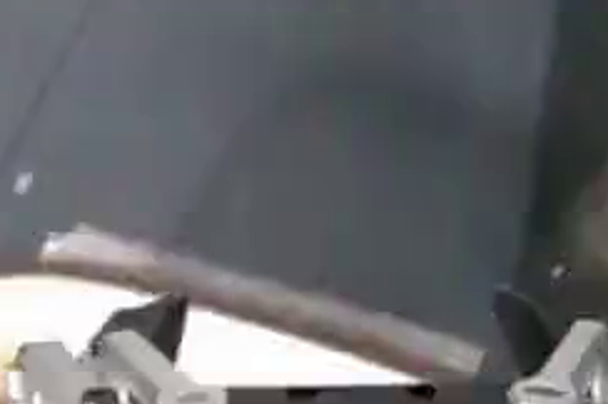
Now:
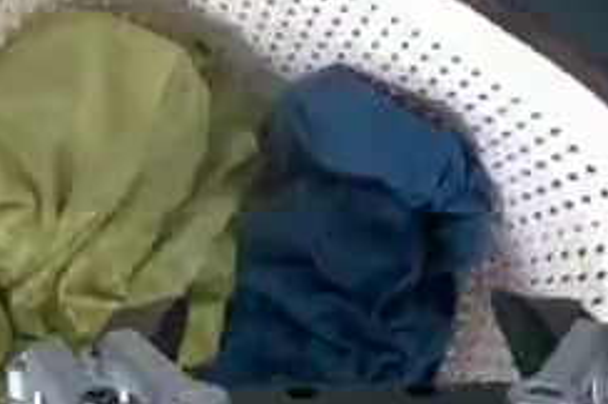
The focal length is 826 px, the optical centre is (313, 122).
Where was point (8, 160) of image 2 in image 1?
out of view
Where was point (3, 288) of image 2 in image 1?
out of view
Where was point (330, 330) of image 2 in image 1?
out of view
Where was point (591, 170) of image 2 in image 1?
out of view
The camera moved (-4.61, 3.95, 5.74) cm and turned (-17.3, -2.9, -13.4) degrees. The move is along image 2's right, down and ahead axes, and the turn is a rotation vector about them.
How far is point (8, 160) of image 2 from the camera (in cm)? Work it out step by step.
Match in image 1: out of view, so can't triangulate
Depth ≈ 38.0 cm
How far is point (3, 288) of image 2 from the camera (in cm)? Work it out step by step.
Match in image 1: out of view, so can't triangulate
Depth ≈ 41.1 cm
